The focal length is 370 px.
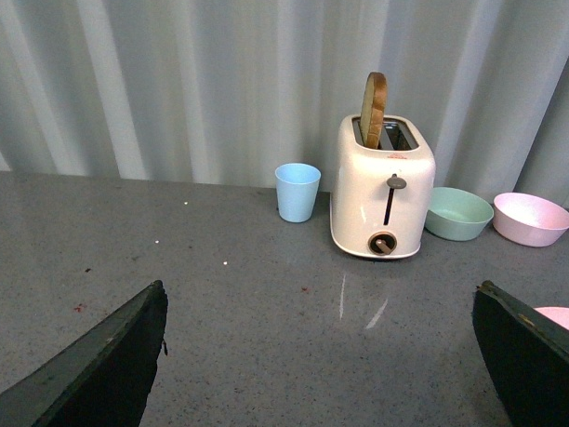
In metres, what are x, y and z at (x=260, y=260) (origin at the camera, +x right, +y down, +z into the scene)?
(-0.036, 0.070, 0.561)

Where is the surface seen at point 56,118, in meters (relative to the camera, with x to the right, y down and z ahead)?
(-0.439, -0.183, 0.710)

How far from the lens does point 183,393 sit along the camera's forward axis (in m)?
0.37

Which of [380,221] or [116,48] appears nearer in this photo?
[380,221]

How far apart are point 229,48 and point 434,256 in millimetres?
491

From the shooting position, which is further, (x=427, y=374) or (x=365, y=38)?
(x=365, y=38)

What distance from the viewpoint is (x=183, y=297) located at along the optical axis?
1.601 ft

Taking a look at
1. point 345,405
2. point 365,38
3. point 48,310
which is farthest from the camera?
point 365,38

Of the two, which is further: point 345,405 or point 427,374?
point 427,374

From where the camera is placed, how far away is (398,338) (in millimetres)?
441

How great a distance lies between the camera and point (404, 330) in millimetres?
452

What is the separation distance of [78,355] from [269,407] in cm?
33.6

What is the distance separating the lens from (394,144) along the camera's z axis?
61.3 cm

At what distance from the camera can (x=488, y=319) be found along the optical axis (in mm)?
92

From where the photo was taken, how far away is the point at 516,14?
0.59m

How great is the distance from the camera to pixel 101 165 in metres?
0.80

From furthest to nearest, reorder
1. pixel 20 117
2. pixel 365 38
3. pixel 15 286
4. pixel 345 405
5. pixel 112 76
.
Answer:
pixel 20 117 > pixel 112 76 > pixel 365 38 > pixel 15 286 > pixel 345 405

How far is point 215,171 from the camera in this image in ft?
2.48

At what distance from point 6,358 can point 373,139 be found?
20.72 inches

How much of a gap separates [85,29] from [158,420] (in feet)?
2.03

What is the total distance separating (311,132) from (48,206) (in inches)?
20.04

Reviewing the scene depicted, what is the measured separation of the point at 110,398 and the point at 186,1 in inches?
25.12

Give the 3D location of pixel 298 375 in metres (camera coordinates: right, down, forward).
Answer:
(0.015, 0.173, 0.393)
